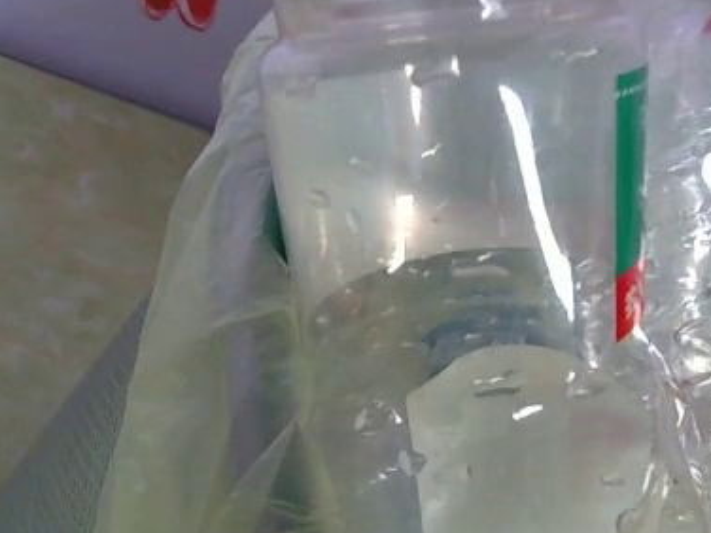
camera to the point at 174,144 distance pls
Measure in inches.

19.0 in

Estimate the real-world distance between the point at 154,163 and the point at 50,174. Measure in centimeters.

6.4 cm

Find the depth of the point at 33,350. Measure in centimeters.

36.3 cm

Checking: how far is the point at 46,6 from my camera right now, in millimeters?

434 mm

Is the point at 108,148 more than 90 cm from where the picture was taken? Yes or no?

no

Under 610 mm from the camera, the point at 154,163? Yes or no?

yes

